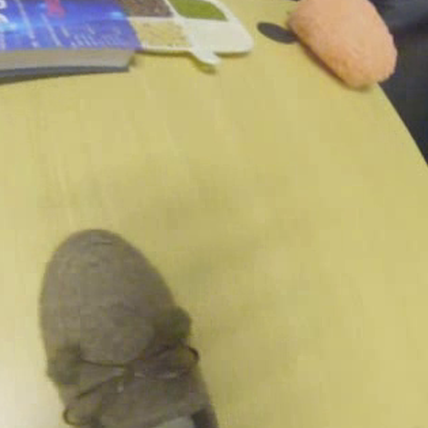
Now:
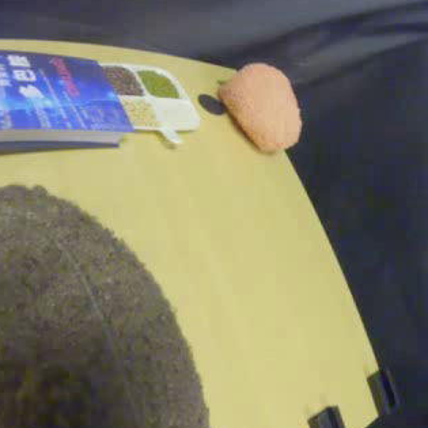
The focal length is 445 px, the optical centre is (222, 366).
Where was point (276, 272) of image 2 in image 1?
[365, 240]
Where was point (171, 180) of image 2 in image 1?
[206, 109]
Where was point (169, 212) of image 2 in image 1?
[195, 149]
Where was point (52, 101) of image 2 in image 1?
[19, 23]
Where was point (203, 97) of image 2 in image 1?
[264, 24]
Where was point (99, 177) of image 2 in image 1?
[94, 107]
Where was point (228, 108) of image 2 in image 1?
[298, 34]
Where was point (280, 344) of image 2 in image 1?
[361, 347]
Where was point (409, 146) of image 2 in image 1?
out of view
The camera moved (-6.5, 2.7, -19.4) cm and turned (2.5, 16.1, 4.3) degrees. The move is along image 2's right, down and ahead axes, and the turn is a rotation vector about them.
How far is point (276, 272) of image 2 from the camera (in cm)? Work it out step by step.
In image 1: (365, 240)
Lens distortion: too large to triangulate
Estimated depth ≈ 61.9 cm
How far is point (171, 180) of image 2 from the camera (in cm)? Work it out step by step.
In image 1: (206, 109)
Lens distortion: too large to triangulate
Estimated depth ≈ 53.4 cm
